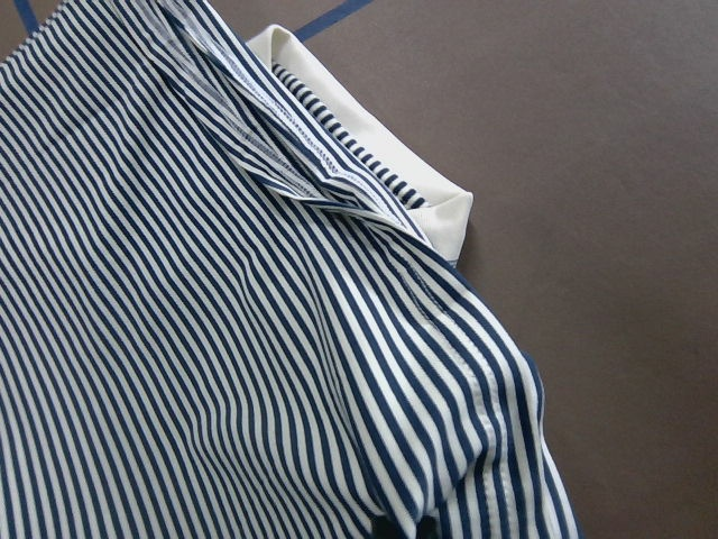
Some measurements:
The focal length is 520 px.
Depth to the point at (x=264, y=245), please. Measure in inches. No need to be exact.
Approximately 11 inches.
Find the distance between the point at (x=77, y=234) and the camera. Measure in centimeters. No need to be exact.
Approximately 32 centimeters.
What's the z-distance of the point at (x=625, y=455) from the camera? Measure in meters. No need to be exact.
Approximately 0.25 meters.
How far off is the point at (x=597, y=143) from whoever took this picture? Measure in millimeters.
Approximately 293 millimeters.
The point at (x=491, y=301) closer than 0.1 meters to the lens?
No.
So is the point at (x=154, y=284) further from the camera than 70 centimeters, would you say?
No.
